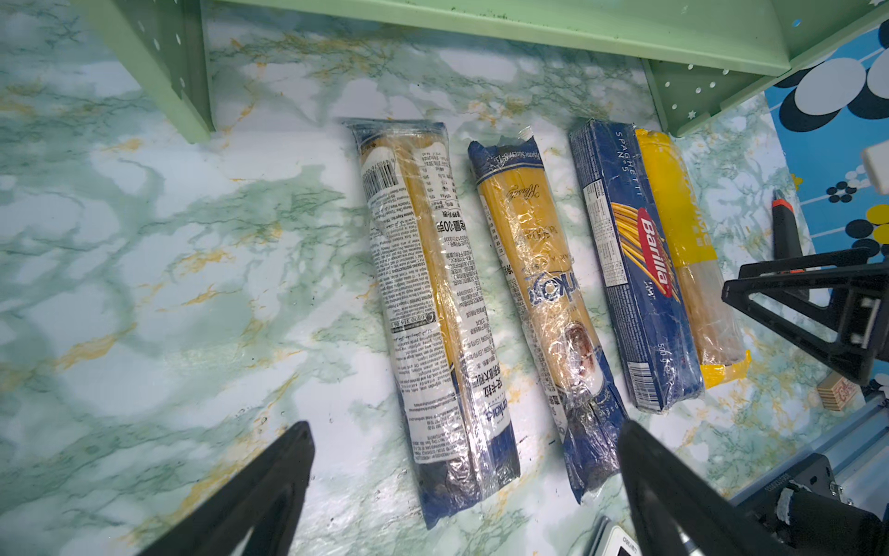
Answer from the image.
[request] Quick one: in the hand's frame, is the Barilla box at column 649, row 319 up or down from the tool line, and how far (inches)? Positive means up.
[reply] -3.4
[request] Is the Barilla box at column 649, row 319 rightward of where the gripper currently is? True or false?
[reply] true
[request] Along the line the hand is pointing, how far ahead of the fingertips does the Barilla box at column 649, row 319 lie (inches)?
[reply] 6.6
